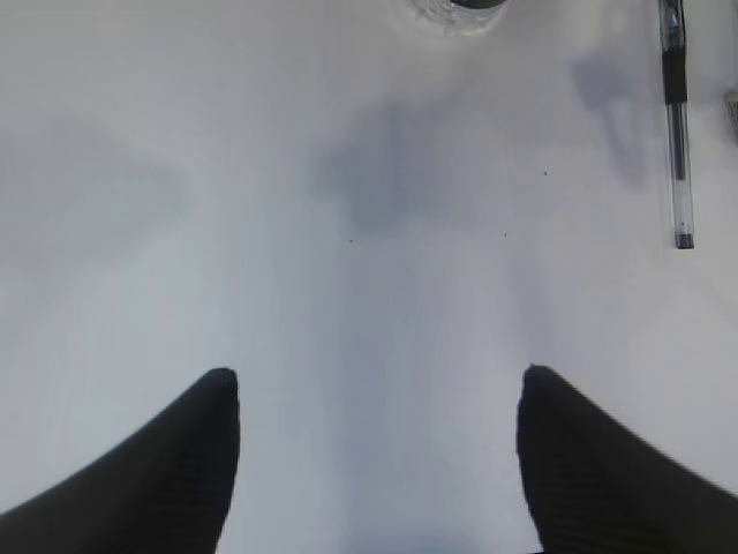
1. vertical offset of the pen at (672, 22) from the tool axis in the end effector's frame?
3.2 in up
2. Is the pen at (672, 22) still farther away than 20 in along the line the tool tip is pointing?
Nope
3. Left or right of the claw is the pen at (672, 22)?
Right
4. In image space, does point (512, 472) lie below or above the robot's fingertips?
Below
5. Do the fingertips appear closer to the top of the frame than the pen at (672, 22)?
Nope
